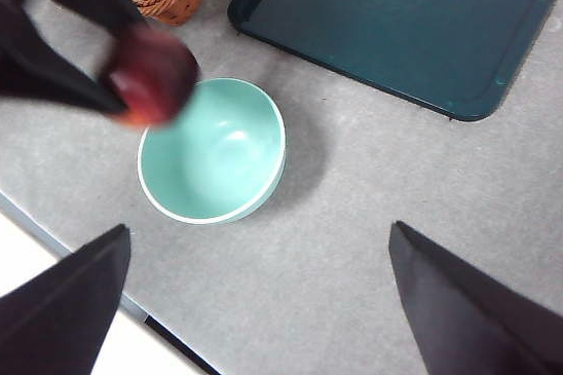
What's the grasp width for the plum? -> Something like 44 mm.
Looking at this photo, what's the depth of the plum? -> Around 236 mm.
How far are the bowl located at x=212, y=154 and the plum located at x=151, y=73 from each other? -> approx 169 mm
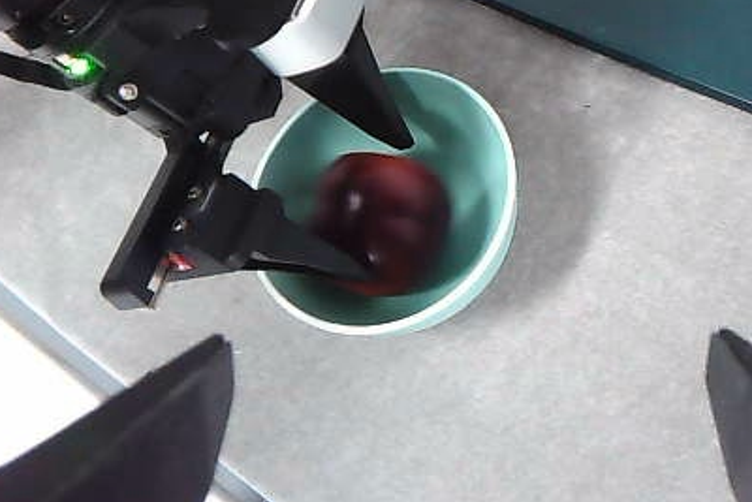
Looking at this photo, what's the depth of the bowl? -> Around 367 mm.
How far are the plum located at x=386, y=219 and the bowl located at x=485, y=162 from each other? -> approx 53 mm
